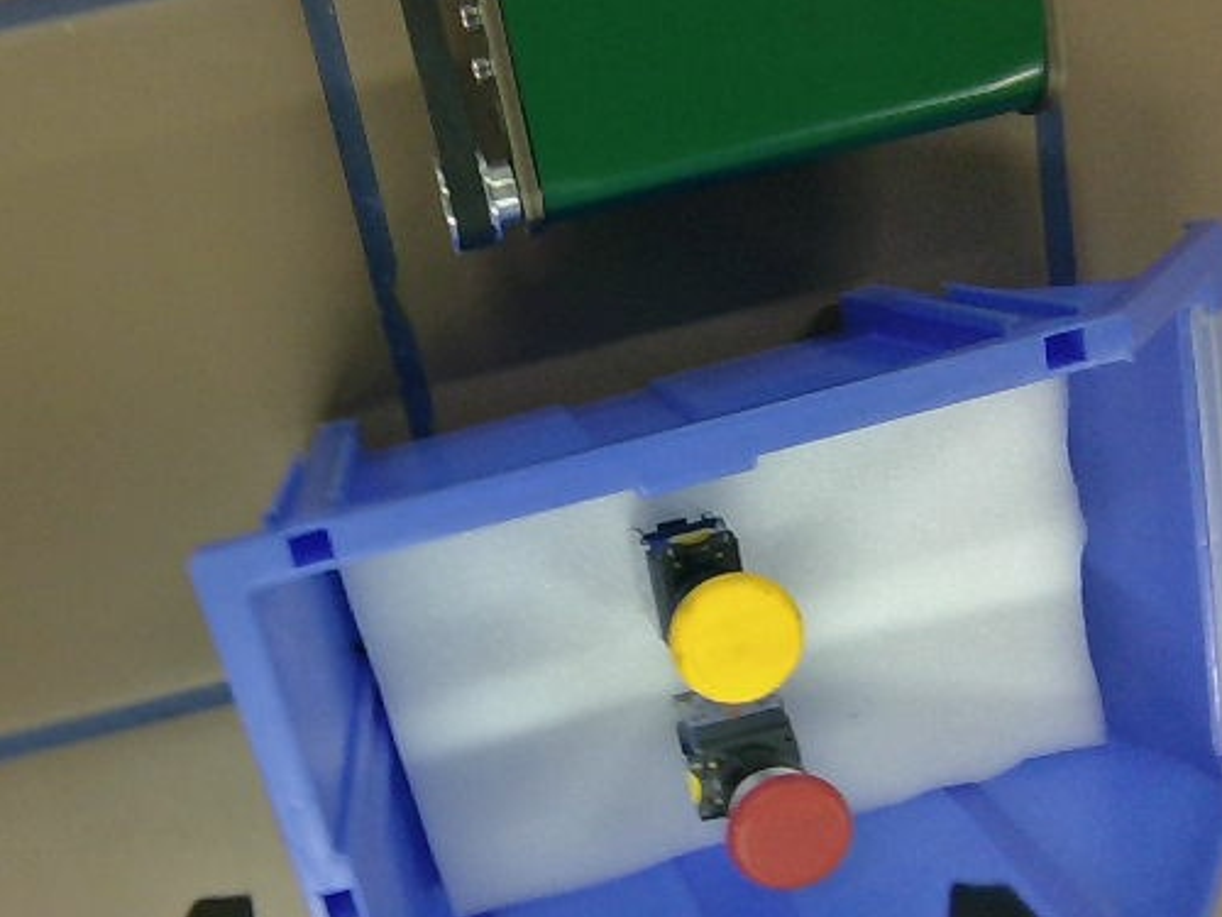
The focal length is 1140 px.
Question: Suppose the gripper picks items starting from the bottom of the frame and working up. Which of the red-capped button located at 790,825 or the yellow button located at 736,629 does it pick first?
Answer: The red-capped button.

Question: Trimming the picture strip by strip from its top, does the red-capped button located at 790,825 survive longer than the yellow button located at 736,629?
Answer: Yes.

